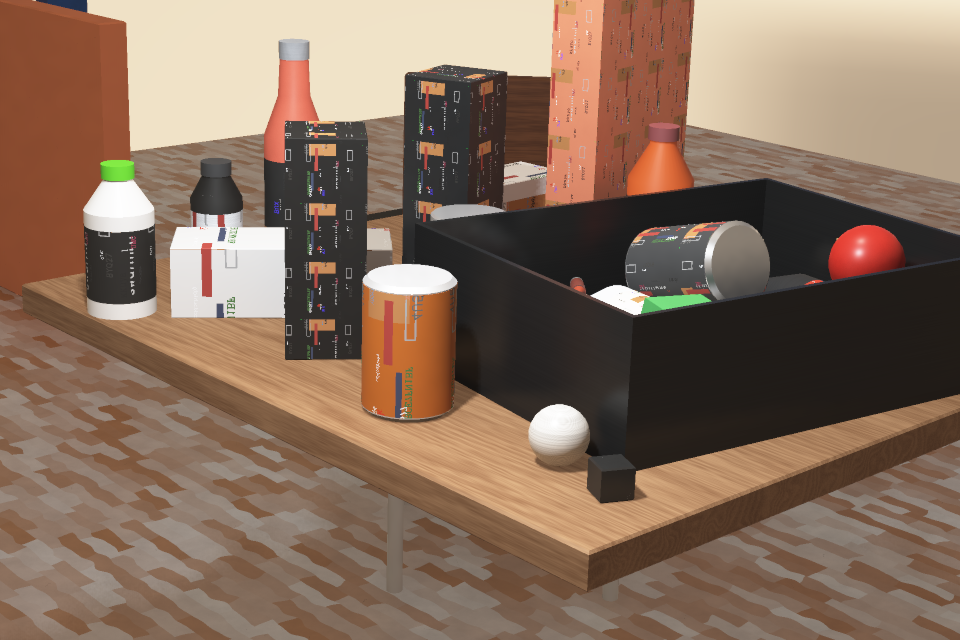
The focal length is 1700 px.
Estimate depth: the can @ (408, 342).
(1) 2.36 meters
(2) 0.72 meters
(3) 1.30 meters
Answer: 3
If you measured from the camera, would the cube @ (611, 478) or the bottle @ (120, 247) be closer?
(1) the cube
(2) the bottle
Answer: 1
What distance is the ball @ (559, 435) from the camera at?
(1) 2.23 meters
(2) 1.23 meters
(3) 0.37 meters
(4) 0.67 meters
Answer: 2
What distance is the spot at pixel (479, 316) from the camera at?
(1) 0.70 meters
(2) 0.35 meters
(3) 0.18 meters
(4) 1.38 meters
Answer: 4
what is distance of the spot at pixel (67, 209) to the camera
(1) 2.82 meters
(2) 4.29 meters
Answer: 2
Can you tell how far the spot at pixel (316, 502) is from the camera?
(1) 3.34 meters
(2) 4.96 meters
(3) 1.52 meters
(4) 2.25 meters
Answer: 1
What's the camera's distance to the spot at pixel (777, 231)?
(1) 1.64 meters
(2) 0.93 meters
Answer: 1
